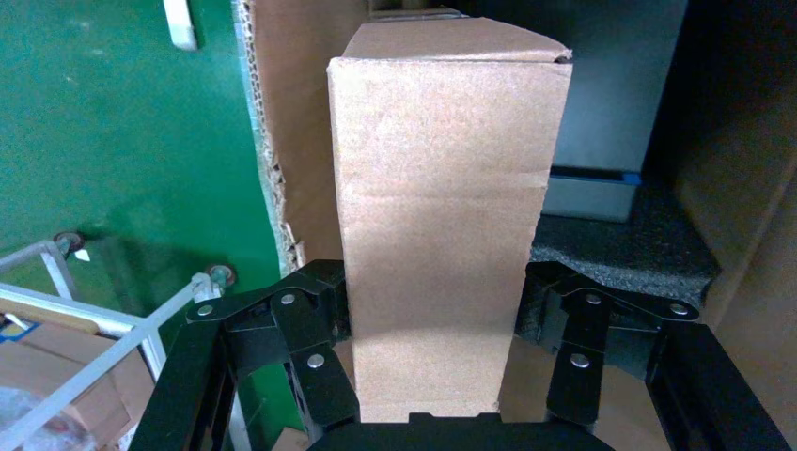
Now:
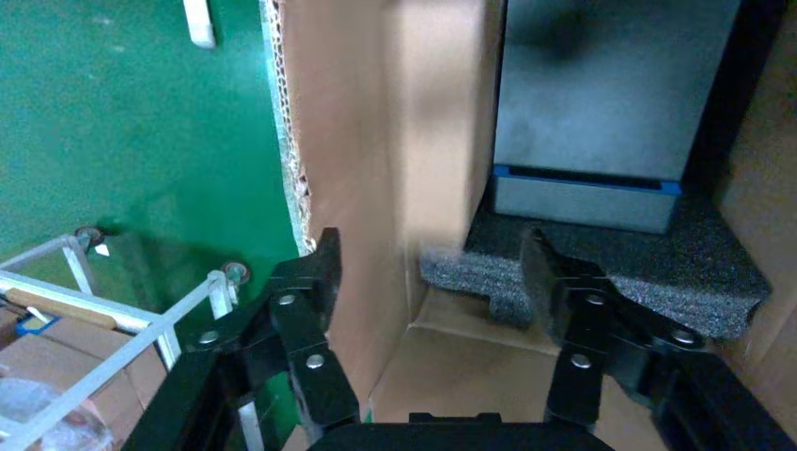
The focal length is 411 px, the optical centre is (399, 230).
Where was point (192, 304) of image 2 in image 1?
[176, 308]
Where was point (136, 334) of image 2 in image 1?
[120, 338]
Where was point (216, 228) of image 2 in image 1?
[200, 231]
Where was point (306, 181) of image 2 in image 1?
[280, 170]
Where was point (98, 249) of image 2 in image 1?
[78, 254]
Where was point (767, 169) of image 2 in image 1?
[716, 160]
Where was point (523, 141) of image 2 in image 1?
hidden
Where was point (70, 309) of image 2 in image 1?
[51, 315]
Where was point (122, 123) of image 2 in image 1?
[102, 126]
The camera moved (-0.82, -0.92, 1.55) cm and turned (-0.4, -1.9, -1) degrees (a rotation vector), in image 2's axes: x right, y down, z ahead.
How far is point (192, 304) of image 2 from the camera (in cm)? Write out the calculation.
In image 1: (176, 308)
Lens distortion: small
With the camera's turn undone = (176, 308) rotated by (0.4, 1.9, 1) degrees = (192, 300)
Parallax in y = 300 - 304 = -4 px, too small to triangulate
Depth by eye ≈ 104.5 cm
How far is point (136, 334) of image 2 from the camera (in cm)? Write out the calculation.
In image 1: (120, 338)
Lens distortion: small
With the camera's turn undone = (120, 338) rotated by (0.4, 1.9, 1) degrees = (138, 328)
Parallax in y = 328 - 334 = -6 px, too small to triangulate
Depth by eye ≈ 97.1 cm
